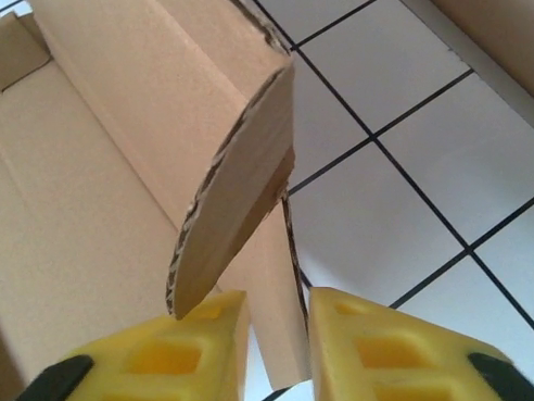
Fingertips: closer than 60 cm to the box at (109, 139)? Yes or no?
Yes

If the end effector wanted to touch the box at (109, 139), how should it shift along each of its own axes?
12.8 cm to the left / 6.8 cm down / 23.6 cm forward

